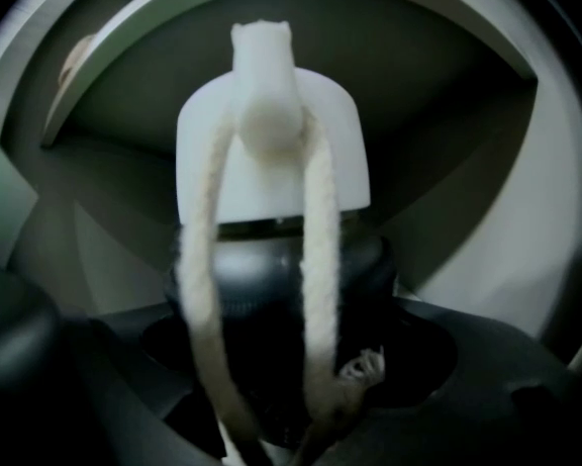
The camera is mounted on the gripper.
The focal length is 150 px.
1. Give me the range from the camera to the spot at x=373, y=110. Report lengths in m. Return JSON.
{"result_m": 0.110}
2. how far away is the spot at x=399, y=219 from the camera in this shot
Report lengths in m. Return JSON.
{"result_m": 0.178}
3. Which sits further from the lens, the spot at x=421, y=280 or the spot at x=170, y=206? Return JSON.
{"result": "spot at x=170, y=206"}
